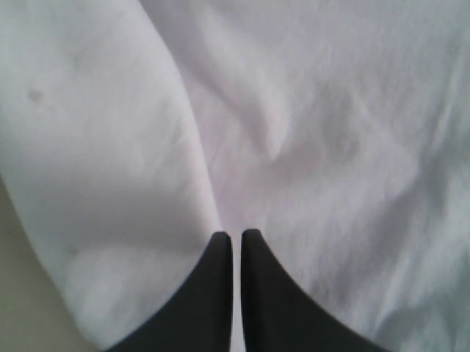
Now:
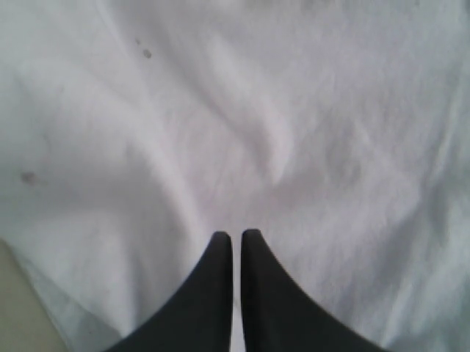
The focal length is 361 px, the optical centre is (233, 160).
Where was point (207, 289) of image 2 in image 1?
on the gripper
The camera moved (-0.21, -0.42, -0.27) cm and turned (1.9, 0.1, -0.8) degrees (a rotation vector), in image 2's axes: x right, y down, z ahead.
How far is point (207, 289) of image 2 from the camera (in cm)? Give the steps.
In image 1: it moves with the camera, so can't triangulate
Depth ≈ 8.2 cm
